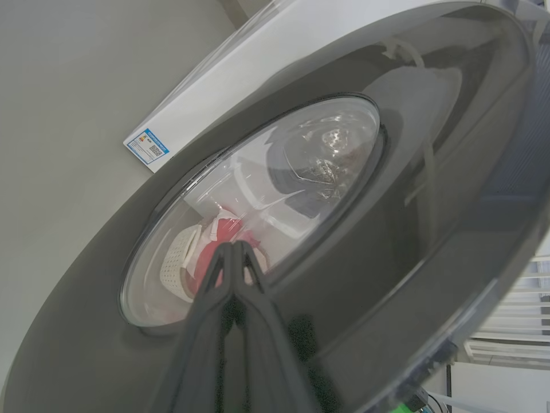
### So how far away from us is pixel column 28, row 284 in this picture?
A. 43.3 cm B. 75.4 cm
A. 43.3 cm

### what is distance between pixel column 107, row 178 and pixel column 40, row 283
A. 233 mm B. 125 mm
A. 233 mm

